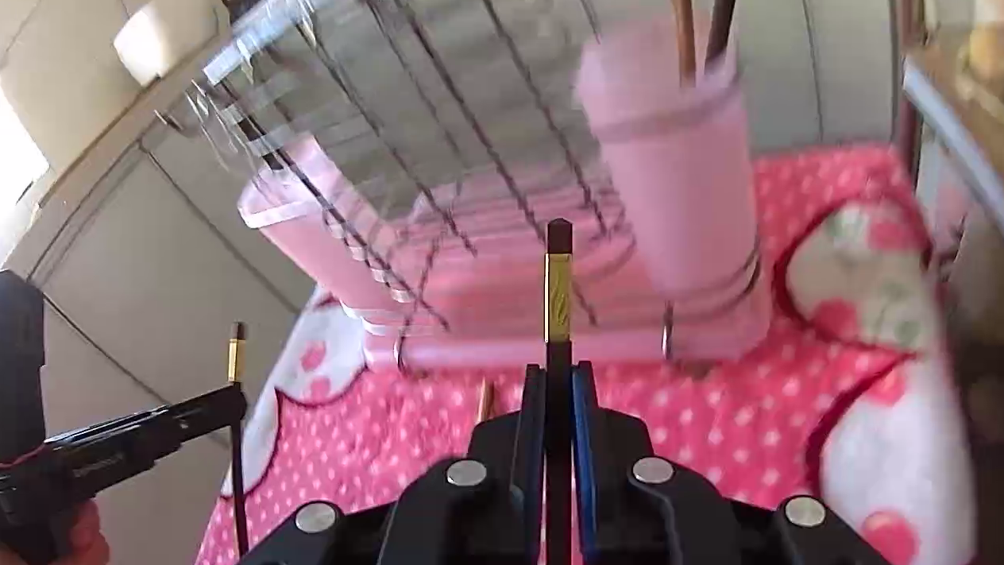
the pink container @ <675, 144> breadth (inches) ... 2.1
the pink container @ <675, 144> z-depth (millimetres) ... 158
